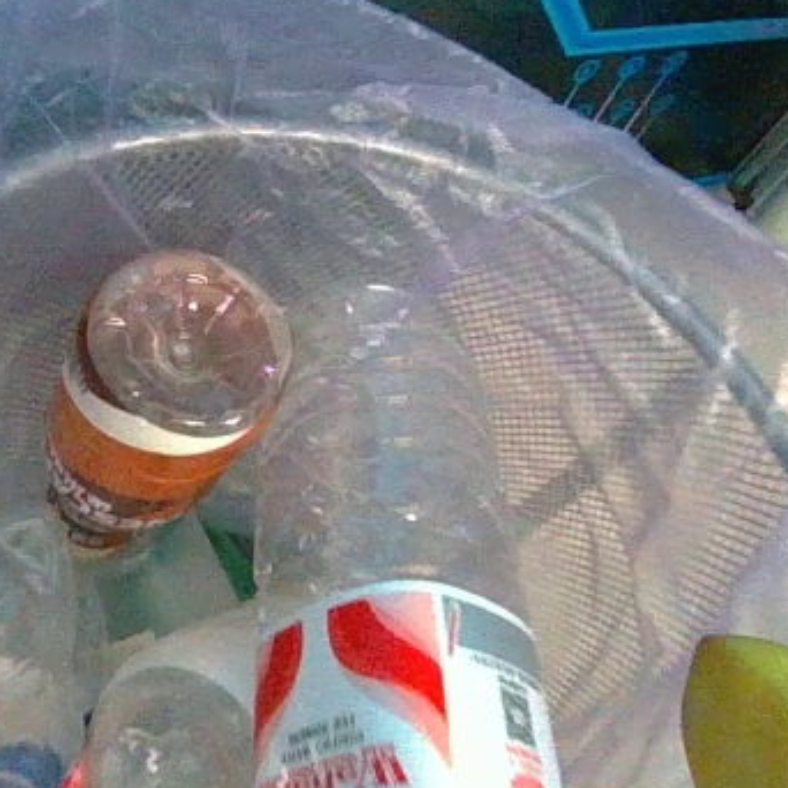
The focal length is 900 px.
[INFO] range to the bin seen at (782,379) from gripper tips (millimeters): 179
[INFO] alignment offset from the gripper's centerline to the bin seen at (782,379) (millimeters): right by 114 and down by 36
